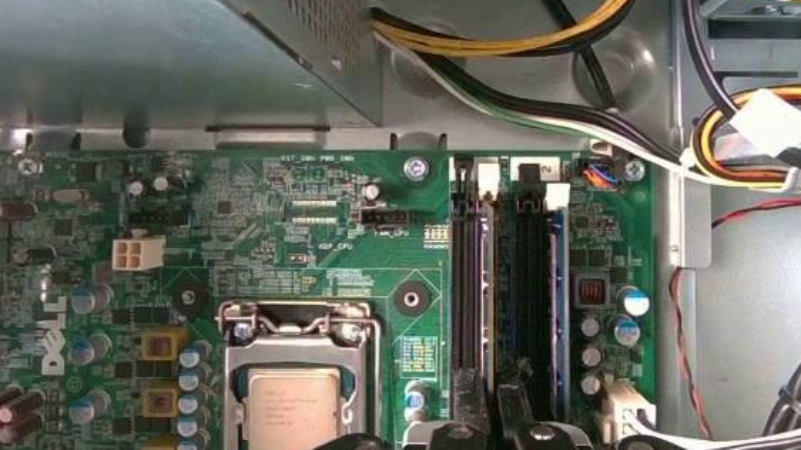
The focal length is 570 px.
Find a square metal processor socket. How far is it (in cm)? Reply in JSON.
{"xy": [292, 402], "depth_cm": 18.1}
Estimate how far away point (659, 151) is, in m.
0.178
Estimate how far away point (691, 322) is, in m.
0.196
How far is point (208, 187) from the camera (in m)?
0.190
